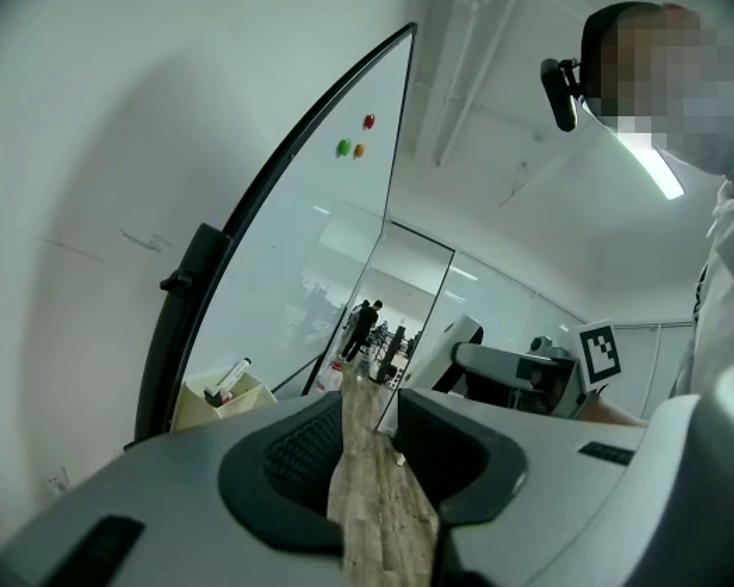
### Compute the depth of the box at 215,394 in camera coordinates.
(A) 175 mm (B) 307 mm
A

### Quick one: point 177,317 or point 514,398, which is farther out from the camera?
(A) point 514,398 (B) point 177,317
A

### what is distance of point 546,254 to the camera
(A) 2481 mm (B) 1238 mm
A

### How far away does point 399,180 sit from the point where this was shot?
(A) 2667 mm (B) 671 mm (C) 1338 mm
A

